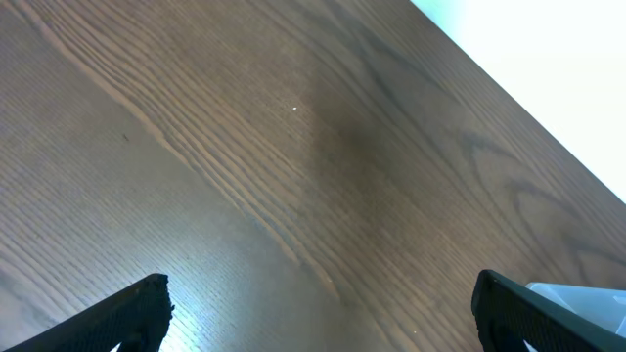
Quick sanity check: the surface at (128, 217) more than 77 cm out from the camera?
No
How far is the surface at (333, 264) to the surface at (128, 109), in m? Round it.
0.28 m
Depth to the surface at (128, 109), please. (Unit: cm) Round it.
34 cm
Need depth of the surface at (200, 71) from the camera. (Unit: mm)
360 mm
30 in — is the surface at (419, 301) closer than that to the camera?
Yes
